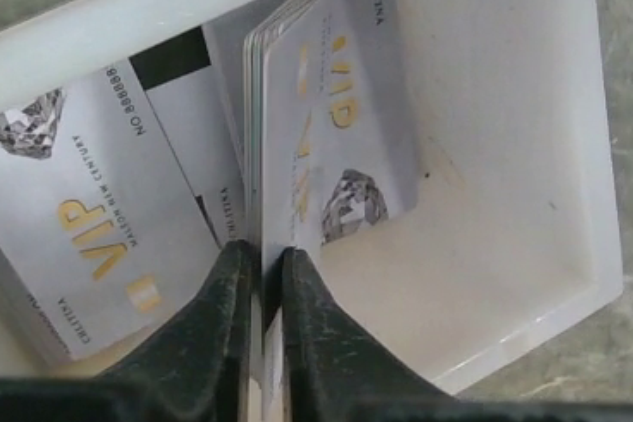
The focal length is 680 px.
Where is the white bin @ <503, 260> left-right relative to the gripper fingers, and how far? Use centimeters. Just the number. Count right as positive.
5.8
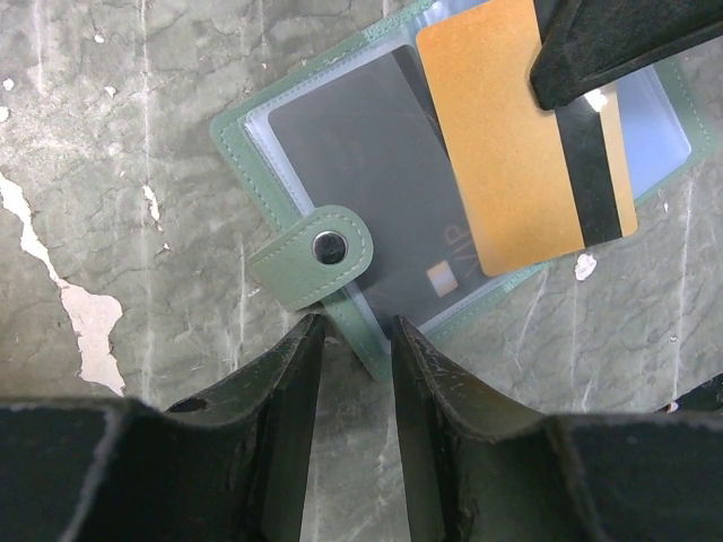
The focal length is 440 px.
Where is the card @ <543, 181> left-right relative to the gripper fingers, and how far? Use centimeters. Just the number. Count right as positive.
6.0
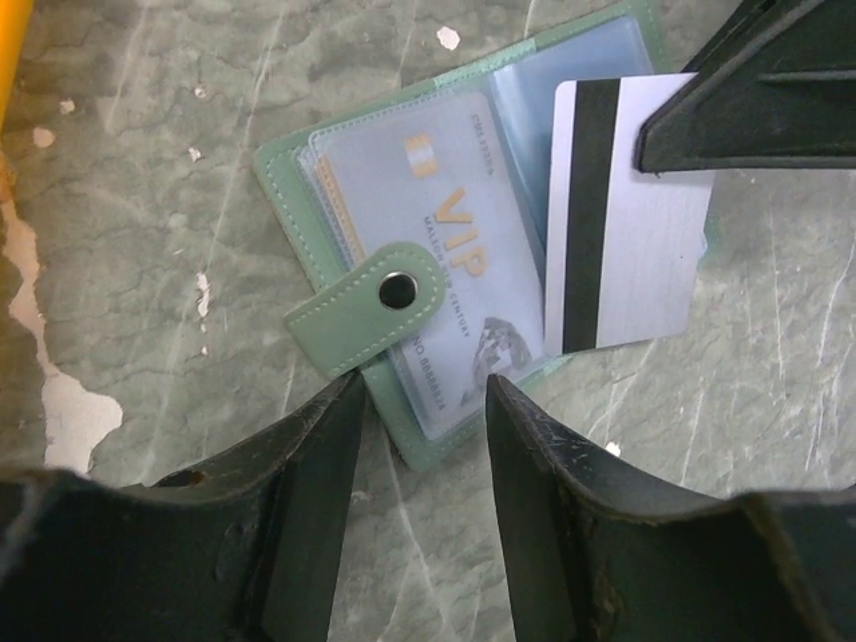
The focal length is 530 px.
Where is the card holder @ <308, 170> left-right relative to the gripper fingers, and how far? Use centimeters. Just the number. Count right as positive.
-3.4
